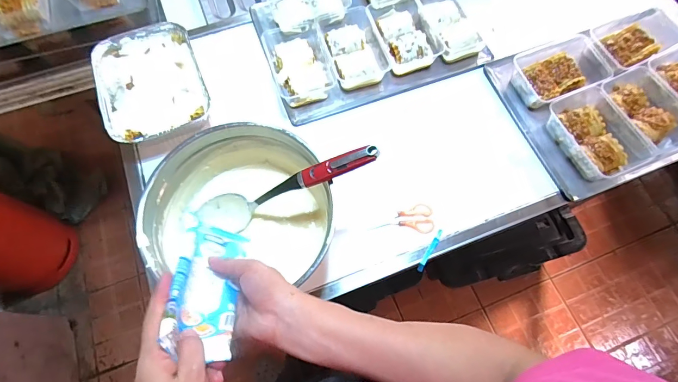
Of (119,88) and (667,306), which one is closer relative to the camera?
(119,88)

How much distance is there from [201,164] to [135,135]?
17.9cm

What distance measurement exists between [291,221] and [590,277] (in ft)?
4.53

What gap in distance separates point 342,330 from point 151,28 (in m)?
0.73

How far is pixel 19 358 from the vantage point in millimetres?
1081

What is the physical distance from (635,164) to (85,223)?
1780mm

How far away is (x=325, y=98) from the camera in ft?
2.45

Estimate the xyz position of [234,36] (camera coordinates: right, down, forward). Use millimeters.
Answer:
(-227, -336, 789)

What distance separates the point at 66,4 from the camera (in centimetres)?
71.9

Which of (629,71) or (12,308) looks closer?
(629,71)

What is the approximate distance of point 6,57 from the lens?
0.77 metres

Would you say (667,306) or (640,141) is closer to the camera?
(640,141)

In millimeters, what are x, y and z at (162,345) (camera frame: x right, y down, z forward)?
(-153, 134, 313)

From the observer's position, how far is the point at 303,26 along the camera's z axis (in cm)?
79.9

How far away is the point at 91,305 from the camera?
4.614 ft

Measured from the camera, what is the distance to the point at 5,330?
1054 millimetres

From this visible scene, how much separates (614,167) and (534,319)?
3.017ft

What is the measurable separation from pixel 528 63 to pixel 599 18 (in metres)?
0.42

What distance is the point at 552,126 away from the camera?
708 millimetres

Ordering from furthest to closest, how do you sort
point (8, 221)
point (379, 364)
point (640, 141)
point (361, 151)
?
point (8, 221)
point (640, 141)
point (361, 151)
point (379, 364)

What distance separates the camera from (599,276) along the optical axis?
1435 mm

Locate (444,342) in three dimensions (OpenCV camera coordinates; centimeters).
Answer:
(10.5, 15.1, 36.3)

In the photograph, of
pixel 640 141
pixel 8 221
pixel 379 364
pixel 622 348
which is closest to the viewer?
pixel 379 364
